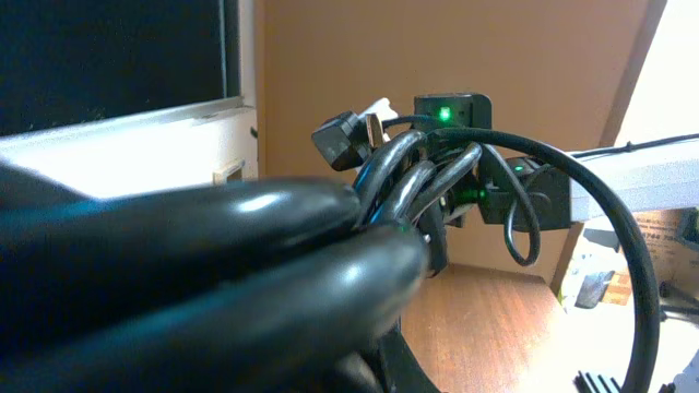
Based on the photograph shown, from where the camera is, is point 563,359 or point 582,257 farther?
point 582,257

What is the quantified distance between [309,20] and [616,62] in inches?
27.51

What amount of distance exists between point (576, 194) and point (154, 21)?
672 millimetres

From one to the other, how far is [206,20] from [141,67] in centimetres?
24.1

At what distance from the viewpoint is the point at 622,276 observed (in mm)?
2330

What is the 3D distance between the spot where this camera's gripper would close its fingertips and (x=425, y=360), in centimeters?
63.3

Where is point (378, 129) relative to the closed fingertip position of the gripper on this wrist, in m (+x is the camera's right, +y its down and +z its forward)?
(0.024, -0.090, 0.196)

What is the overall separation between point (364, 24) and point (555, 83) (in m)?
0.460

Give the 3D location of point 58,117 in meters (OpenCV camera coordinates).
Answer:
(-0.369, -0.102, 0.444)

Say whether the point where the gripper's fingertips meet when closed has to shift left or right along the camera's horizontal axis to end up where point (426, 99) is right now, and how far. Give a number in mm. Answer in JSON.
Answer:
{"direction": "right", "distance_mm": 70}

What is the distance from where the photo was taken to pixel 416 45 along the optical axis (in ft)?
2.703

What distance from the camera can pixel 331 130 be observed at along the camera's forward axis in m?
0.289

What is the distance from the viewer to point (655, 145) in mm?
320

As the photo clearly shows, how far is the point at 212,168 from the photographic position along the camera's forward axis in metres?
0.751

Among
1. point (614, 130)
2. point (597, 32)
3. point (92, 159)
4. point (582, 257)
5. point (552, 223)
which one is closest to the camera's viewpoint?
point (552, 223)

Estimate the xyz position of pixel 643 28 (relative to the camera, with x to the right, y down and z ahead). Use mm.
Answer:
(616, -354, 736)

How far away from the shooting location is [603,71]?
2.557 ft

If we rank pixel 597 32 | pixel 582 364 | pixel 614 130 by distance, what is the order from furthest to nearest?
pixel 614 130, pixel 597 32, pixel 582 364

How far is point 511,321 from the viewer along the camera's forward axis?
0.774m

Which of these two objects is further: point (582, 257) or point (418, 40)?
point (582, 257)

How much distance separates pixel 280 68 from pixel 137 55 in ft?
1.272

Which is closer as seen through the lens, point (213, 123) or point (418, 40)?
point (213, 123)

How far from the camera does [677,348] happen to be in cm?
202.6

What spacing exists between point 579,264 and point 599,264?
123 millimetres

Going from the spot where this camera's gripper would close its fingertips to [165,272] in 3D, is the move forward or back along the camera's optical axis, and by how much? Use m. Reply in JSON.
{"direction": "back", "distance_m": 0.045}

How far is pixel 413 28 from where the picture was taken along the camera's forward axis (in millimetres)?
813

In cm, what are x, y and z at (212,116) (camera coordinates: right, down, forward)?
(-30.4, -17.9, 77.9)
